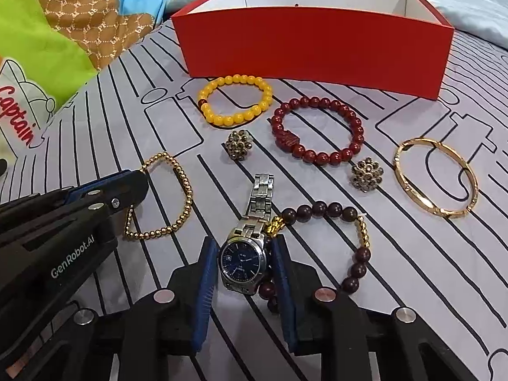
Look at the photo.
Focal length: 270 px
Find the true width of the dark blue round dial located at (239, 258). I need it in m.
About 0.018 metres across.

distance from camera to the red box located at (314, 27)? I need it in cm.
16.6 centimetres, roughly.

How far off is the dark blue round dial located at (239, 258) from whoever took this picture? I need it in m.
Roughly 0.115 metres.

